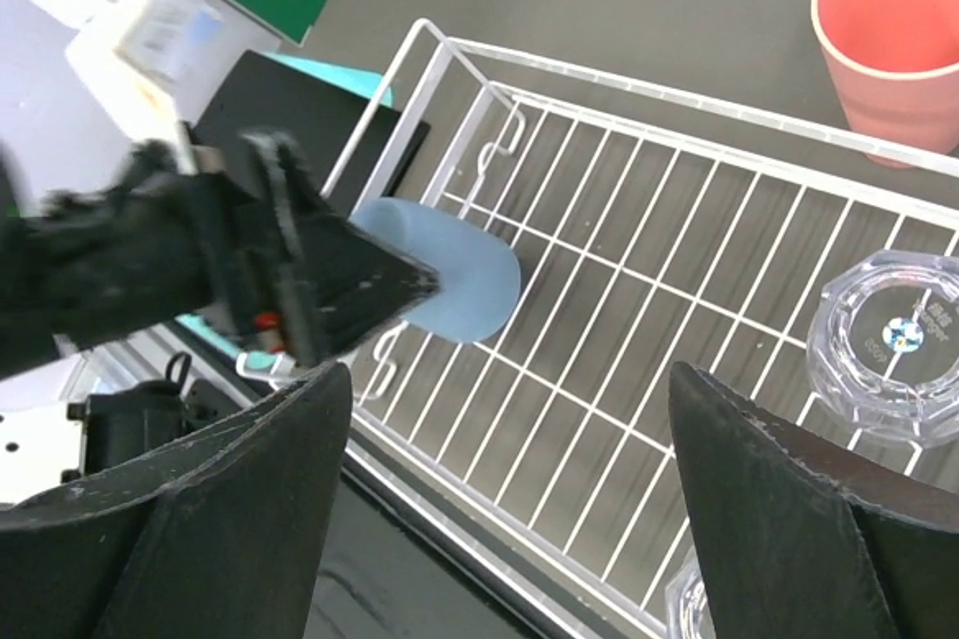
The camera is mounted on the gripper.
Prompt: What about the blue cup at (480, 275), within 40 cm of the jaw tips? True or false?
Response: true

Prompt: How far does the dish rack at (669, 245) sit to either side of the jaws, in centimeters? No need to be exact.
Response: For the dish rack at (669, 245): 10 cm right.

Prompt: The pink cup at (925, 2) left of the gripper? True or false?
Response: false

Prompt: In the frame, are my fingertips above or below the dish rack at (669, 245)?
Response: The fingertips appear below the dish rack at (669, 245) in the frame.

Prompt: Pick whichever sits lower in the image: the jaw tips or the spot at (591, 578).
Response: In the image, the spot at (591, 578) appears lower than the jaw tips.

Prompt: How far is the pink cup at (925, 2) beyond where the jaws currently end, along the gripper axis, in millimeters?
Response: 239 mm forward.

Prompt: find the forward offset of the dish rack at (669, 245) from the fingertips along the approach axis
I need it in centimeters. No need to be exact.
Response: About 22 cm along the axis.

